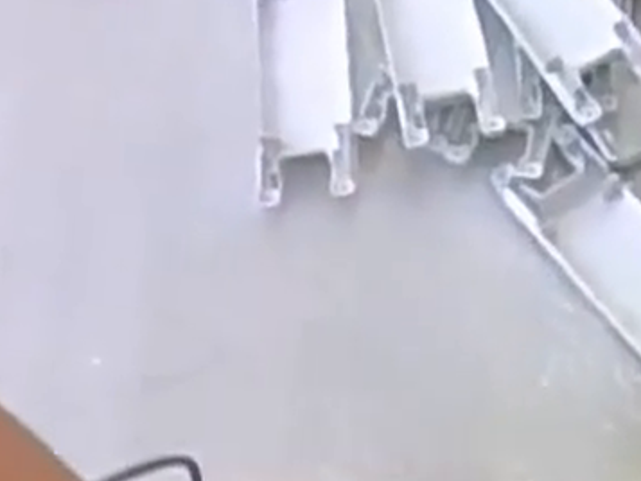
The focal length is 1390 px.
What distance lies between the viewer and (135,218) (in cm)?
55.9

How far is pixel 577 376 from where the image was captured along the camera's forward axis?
1.621ft

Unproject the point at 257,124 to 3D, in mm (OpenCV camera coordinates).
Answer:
(-25, -46, 564)

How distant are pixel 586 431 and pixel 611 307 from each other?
0.159ft

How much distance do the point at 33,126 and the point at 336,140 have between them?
13.2cm

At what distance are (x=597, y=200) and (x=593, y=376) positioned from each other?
0.245 ft

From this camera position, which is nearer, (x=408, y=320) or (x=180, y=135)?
(x=408, y=320)

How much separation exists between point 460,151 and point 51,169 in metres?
0.168

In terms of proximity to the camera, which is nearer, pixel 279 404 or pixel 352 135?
pixel 279 404

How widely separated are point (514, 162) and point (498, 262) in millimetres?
44

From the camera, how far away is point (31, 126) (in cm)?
59.6

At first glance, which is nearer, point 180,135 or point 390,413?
point 390,413

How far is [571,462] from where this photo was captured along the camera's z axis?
1.568 feet

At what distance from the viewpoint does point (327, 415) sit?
499mm

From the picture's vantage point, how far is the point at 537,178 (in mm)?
534

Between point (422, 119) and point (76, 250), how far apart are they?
0.475 ft

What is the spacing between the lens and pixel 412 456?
0.487 m

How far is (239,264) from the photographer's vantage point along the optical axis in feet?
1.762

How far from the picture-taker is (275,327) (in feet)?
1.706

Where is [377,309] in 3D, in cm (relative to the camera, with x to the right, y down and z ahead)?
(2.1, 2.6, 51.9)

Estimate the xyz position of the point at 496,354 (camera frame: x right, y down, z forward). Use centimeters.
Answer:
(6.4, 4.2, 50.4)
